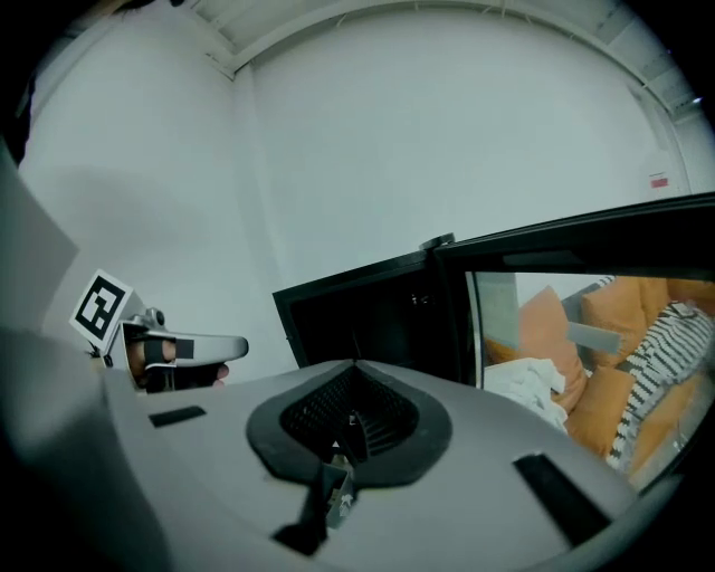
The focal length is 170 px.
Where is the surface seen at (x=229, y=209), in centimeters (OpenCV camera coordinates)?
(-59.2, -32.7, 64.4)

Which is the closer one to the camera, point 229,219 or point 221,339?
point 221,339

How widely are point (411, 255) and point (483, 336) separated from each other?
0.593 ft

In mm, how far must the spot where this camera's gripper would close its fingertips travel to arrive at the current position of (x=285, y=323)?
301

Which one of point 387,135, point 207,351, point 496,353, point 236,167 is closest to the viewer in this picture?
point 207,351

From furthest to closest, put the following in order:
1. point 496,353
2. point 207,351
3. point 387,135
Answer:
1. point 387,135
2. point 496,353
3. point 207,351

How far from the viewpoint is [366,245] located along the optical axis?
0.648 metres

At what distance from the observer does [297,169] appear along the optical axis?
65.4cm

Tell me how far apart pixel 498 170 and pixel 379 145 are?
49.4cm

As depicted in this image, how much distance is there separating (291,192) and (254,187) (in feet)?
0.717

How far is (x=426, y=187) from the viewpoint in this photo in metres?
0.563

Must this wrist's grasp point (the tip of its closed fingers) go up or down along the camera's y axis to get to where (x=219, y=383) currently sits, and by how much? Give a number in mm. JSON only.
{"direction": "down", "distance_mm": 65}

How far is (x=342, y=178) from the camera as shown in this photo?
2.045 ft

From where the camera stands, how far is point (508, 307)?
6.56 inches

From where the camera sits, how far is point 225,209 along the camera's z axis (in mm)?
619

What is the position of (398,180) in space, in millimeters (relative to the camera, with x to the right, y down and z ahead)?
(160, -379, 581)

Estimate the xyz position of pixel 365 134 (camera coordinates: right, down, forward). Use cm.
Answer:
(3.9, -60.2, 57.2)

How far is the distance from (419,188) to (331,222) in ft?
1.217

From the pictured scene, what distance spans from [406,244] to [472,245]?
0.455 meters

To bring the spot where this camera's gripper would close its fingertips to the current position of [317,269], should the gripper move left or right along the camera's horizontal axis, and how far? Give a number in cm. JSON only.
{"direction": "left", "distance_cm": 15.8}

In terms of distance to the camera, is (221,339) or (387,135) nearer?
(221,339)

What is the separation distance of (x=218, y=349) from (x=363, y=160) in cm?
73.5

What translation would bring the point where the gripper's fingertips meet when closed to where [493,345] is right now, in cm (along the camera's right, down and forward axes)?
(21.4, 4.7, 9.7)

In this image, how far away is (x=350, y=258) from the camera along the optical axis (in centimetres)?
67.0

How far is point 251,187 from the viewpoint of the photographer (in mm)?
692

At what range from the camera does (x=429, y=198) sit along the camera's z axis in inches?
22.34
